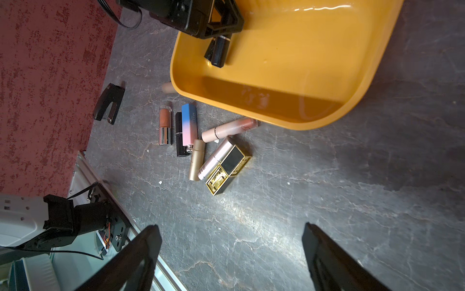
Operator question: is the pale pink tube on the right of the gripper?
yes
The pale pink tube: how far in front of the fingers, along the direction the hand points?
about 6.0in
